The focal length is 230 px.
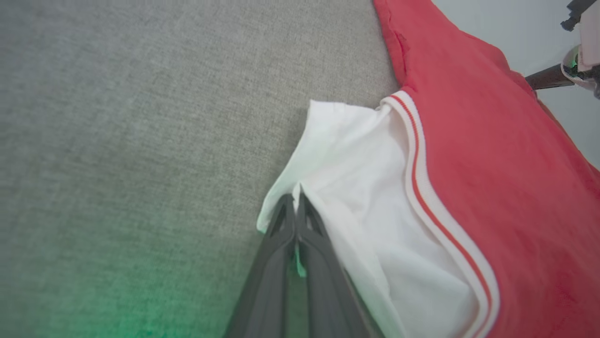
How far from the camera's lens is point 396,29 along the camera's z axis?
0.169 meters

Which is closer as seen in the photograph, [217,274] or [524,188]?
[217,274]

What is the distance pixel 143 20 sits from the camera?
10.2cm

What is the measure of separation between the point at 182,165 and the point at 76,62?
0.190 ft

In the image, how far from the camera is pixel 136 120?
0.278 ft

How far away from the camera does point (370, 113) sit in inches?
4.77

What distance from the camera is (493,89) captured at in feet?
0.627

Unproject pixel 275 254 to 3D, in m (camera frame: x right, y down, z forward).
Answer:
(-0.007, 0.027, 0.068)

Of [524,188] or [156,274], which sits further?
[524,188]

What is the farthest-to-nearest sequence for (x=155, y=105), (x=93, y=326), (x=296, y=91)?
1. (x=296, y=91)
2. (x=155, y=105)
3. (x=93, y=326)

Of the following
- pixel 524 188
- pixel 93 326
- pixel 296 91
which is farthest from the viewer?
pixel 524 188

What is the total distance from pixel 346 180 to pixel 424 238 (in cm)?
4.6

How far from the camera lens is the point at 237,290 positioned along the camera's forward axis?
7.9 cm

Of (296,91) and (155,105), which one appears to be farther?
(296,91)

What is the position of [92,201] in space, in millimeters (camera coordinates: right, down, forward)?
(-67, 12, 73)

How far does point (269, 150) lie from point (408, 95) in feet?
0.311

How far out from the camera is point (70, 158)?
0.074 meters

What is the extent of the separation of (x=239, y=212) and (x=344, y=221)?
4.2 centimetres

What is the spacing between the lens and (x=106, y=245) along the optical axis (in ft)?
0.232

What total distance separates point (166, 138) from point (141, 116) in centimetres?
1.3

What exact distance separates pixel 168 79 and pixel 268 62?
48 mm

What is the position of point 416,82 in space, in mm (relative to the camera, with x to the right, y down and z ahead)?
(77, -52, 148)

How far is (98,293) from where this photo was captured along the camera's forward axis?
0.217 feet
